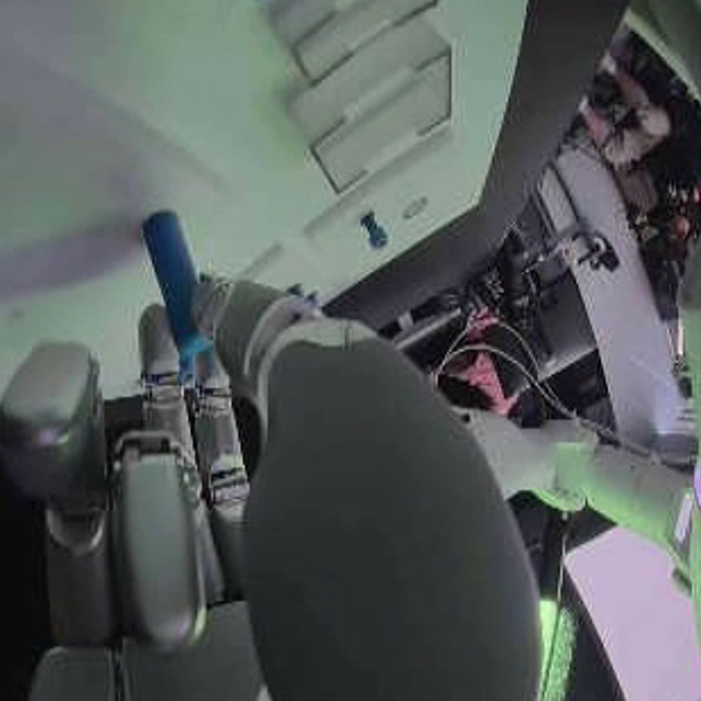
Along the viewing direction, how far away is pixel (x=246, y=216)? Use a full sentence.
The picture puts pixel (x=246, y=216) at a depth of 0.157 meters.
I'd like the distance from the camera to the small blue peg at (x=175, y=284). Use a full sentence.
The small blue peg at (x=175, y=284) is at a depth of 0.108 meters.
